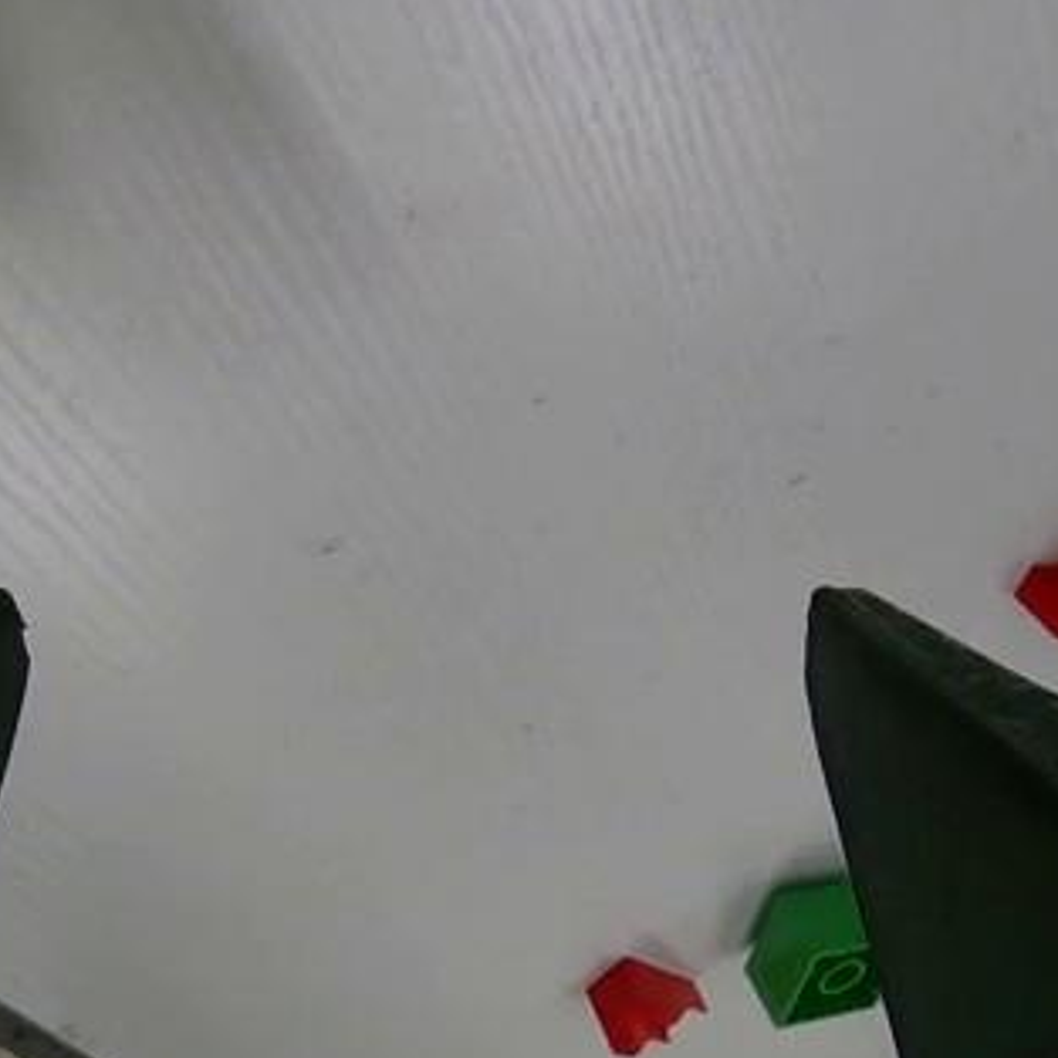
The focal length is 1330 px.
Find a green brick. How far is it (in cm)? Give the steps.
Location: (809, 968)
Endpoints: (791, 883), (821, 1018)
Apparent size = √((821 − 791)² + (1018 − 883)²) = 138 px
Actual size ≈ 3.8 cm
Distance from the camera = focal length × actual size / apparent size = 1330 × 3.8 / 138 = 36.6 cm
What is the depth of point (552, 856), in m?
0.309
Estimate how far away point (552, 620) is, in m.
0.263
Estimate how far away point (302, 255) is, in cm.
20.1
